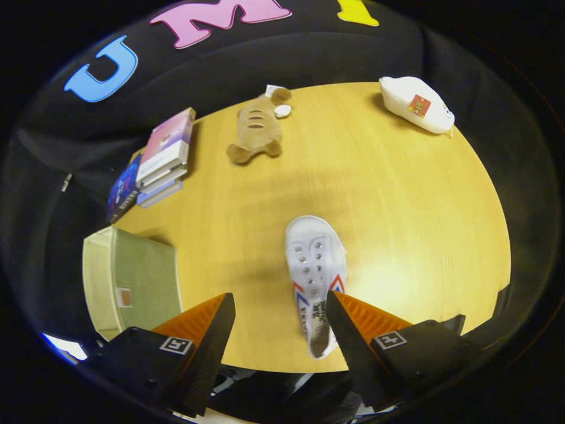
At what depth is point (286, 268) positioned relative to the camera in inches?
11.91

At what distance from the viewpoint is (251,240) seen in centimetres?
34.1

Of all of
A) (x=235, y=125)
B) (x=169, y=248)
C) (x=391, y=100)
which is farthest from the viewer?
(x=235, y=125)

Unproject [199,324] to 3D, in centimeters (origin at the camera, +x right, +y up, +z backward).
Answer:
(-4.8, -7.4, -8.6)

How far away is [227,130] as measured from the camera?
1.621ft

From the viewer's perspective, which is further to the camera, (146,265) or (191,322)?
(146,265)

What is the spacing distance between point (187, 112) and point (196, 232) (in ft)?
1.334

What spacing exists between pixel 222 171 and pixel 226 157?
0.048 m

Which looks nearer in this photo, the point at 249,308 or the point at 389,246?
the point at 389,246

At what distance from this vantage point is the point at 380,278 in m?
0.244

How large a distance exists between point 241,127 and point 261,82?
296mm

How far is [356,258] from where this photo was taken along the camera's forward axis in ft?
0.878

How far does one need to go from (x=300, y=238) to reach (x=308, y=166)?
17.1 centimetres

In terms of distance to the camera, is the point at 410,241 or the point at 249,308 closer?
the point at 410,241

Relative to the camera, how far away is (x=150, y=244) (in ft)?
1.041

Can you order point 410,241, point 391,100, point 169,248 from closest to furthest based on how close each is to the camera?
point 410,241
point 391,100
point 169,248

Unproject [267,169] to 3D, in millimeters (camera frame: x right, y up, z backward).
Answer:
(-30, 100, -384)

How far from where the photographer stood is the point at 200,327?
83mm

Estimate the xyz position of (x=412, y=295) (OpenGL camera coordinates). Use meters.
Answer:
(0.196, -0.141, -0.214)

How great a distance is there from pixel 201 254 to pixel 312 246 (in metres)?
0.241

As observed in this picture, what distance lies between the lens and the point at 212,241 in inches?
14.43

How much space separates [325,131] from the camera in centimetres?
37.5

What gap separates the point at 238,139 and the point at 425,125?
1.286ft
